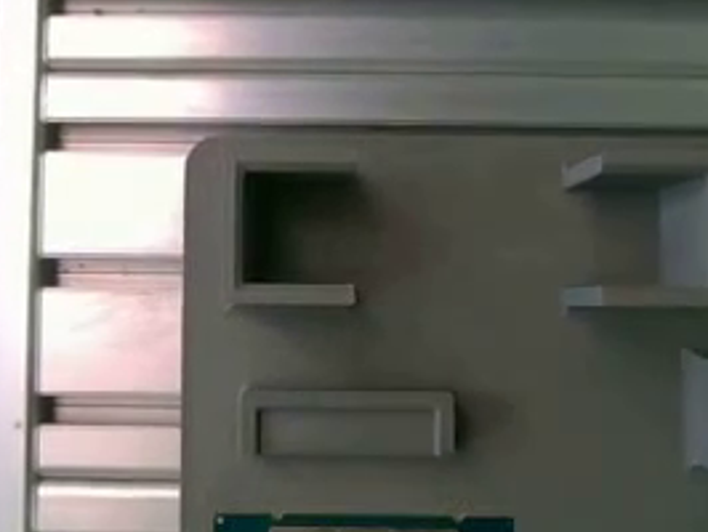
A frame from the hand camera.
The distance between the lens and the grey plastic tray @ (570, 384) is 11.9 inches.
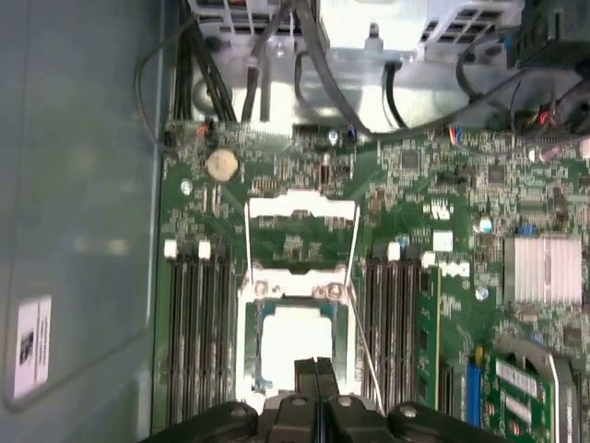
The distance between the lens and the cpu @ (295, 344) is 8.9 inches.
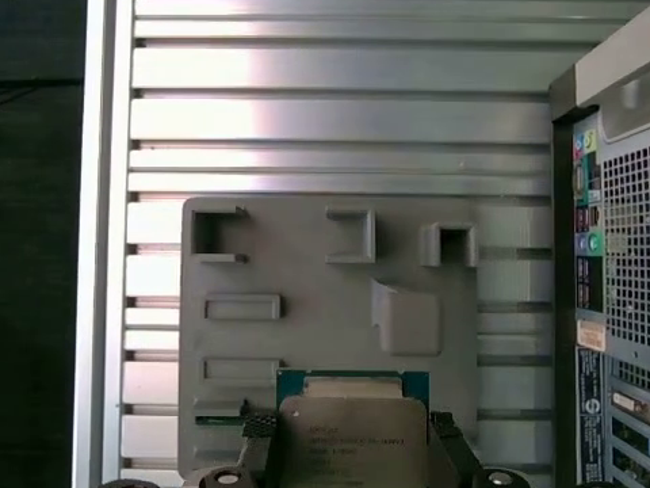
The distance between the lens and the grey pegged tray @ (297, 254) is 15.7 inches.
